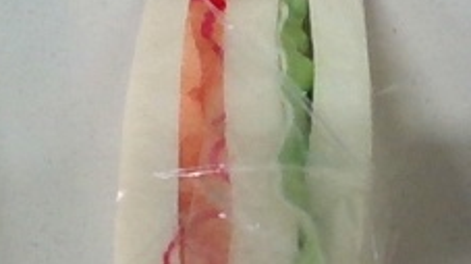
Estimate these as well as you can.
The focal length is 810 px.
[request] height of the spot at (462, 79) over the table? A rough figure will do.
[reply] 0 millimetres
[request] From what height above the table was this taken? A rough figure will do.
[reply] 190 millimetres
